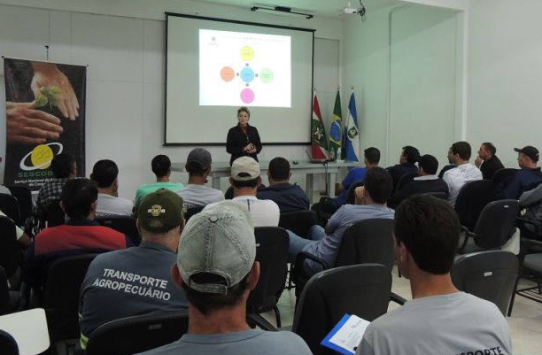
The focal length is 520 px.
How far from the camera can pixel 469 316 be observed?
1.34 m

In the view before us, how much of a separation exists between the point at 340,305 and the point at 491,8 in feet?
22.2

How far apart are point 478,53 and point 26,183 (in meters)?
6.98

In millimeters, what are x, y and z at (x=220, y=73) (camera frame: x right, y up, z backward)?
(-870, 1805, -9167)

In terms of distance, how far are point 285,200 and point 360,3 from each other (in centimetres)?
593

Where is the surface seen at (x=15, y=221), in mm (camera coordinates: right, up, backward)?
(-2074, -360, -4299)

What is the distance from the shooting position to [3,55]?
807 centimetres

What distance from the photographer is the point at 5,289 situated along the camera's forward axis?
88.4 inches

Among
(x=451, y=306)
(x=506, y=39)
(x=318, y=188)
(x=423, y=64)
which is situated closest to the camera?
(x=451, y=306)

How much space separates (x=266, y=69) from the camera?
374 inches

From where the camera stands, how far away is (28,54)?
26.9 ft

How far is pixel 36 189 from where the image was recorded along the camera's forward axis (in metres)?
7.90

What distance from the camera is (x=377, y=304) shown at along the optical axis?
7.58 ft

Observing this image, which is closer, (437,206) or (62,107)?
(437,206)

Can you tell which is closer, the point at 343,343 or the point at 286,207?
the point at 343,343

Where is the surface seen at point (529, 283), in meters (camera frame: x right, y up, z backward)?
(2.45, -1.01, -4.91)

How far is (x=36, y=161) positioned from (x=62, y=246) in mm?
5927

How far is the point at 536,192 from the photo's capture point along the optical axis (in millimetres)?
4666

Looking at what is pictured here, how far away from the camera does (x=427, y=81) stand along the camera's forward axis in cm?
859

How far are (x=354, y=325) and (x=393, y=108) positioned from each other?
808 cm

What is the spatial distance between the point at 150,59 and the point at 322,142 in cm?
363

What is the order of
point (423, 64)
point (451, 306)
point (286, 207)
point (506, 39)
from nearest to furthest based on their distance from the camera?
point (451, 306), point (286, 207), point (506, 39), point (423, 64)

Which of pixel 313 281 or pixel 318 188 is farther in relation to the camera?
pixel 318 188
